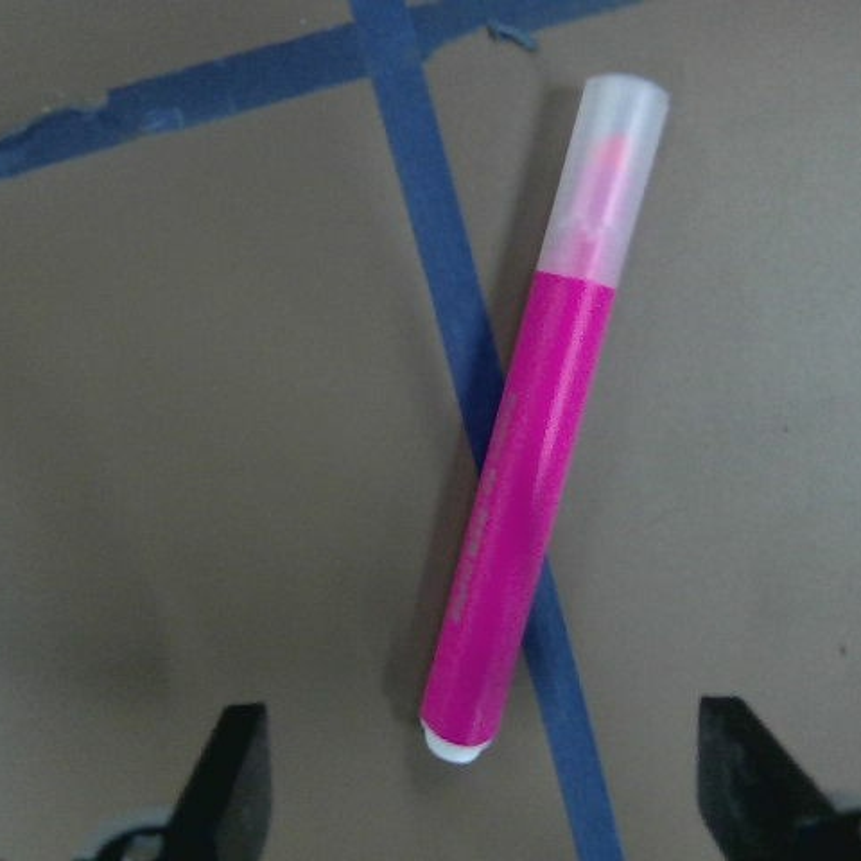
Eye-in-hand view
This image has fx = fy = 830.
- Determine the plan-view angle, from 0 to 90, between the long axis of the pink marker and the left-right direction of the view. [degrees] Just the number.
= 76
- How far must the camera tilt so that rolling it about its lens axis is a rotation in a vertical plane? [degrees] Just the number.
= 78
